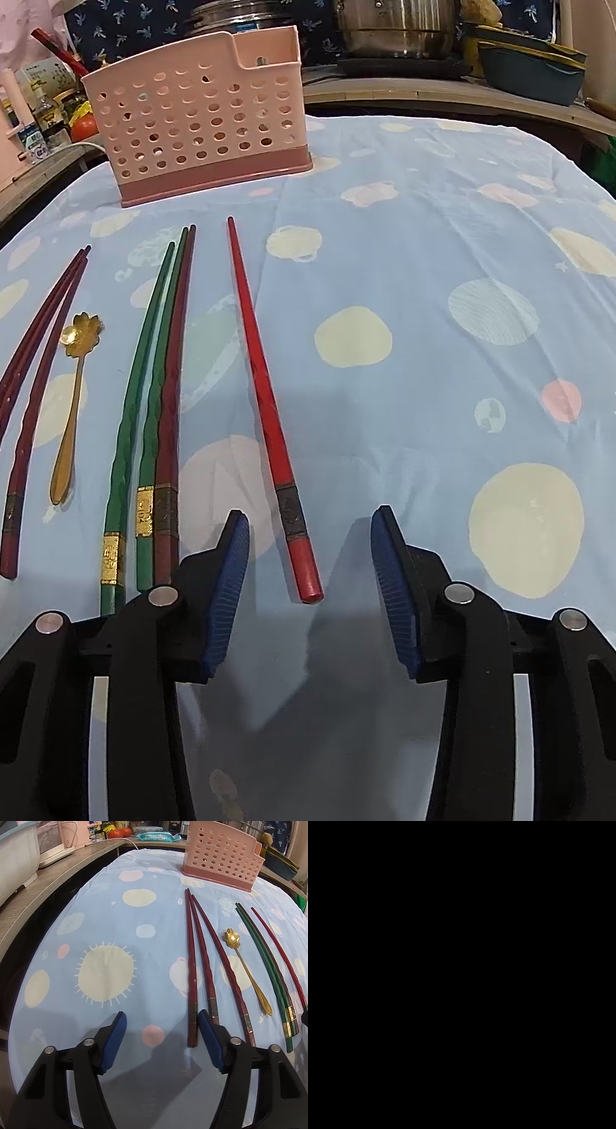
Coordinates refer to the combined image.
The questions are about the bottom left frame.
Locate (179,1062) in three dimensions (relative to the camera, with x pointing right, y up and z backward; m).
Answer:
(0.021, -0.073, -0.104)

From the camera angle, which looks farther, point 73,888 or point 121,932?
point 73,888

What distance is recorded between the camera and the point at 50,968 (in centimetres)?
14.3

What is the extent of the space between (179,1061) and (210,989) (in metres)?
0.072

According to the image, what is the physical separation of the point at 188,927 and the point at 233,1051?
150 millimetres

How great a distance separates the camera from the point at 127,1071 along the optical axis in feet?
0.326

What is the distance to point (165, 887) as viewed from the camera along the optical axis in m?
0.221

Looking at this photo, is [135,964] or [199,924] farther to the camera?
[199,924]

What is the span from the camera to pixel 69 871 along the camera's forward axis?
0.206 m

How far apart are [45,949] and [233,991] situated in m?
0.238

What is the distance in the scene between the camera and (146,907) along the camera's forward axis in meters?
0.192

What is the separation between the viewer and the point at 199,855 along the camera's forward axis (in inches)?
8.37

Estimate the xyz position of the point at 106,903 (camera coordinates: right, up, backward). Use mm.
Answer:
(-73, 109, -197)

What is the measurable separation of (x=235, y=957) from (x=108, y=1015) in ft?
0.509

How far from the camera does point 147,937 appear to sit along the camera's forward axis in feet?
0.539

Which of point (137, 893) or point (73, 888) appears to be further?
point (73, 888)

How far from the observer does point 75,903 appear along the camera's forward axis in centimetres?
20.3

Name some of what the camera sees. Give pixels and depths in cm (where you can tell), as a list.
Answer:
- pink perforated utensil holder [222, 854]
- blue patterned tablecloth [103, 935]: 16.5 cm
- gold flower spoon [245, 965]: 15.2 cm
- wooden counter [18, 899]
